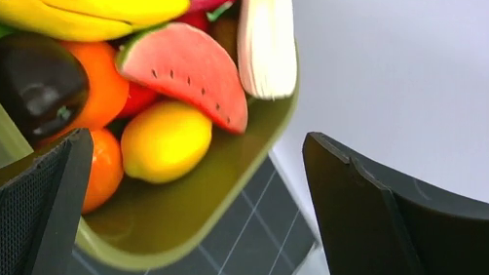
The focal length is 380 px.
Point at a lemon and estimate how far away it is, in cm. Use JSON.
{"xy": [165, 140], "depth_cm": 31.6}
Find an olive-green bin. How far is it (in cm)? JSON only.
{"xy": [150, 225], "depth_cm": 28.5}
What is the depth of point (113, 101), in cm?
28.2
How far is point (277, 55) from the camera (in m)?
0.345
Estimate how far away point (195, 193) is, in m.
0.314
